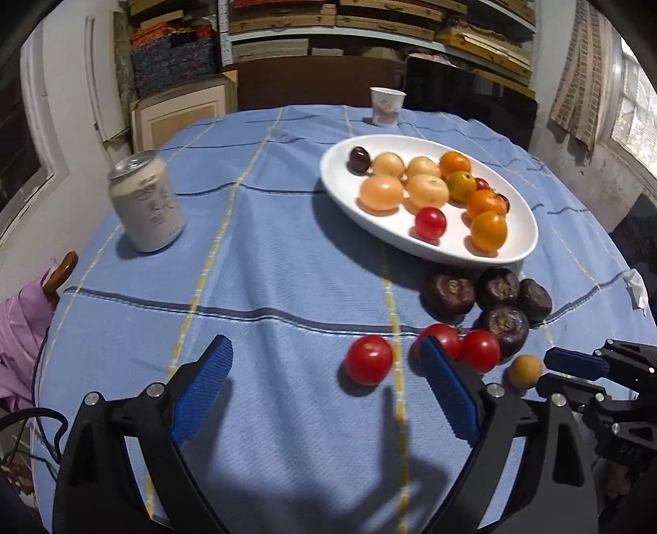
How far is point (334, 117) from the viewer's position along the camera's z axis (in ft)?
1.614

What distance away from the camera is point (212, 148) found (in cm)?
37.9

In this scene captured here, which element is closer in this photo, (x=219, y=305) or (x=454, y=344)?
(x=454, y=344)

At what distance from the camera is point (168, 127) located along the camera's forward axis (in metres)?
1.002

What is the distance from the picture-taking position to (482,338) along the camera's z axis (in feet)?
0.440

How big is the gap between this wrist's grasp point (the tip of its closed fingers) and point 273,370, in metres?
0.044

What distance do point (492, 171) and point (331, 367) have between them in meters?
0.336

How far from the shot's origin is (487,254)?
205 millimetres

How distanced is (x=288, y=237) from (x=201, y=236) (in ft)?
0.298

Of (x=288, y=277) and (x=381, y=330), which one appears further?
(x=288, y=277)

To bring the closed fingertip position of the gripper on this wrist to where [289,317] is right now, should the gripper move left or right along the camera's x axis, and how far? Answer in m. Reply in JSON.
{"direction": "left", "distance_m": 0.024}

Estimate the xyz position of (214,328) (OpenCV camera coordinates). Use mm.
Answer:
(-78, 41, 165)

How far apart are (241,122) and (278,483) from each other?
24.04 inches

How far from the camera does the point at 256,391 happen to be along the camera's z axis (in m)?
0.137

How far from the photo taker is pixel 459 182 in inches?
9.55

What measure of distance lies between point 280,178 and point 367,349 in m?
0.244

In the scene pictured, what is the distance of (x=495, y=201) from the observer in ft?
0.683

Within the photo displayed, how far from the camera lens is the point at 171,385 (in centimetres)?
7.1

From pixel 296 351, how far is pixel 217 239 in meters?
0.138

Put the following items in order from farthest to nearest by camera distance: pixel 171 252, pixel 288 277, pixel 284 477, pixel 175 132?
pixel 175 132
pixel 171 252
pixel 288 277
pixel 284 477

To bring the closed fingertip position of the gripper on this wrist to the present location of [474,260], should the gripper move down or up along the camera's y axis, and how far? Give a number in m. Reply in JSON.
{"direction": "up", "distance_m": 0.043}

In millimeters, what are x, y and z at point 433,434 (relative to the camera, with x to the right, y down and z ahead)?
(66, 99, 119)

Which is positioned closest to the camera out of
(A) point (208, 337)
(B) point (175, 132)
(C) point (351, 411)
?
(C) point (351, 411)

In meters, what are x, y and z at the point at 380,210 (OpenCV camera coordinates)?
(0.054, -0.058, 0.235)

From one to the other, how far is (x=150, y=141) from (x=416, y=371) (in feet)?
5.116

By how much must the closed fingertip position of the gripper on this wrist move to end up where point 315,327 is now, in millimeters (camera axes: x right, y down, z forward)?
(-6, 3, 37)

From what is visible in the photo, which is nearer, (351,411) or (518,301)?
(351,411)
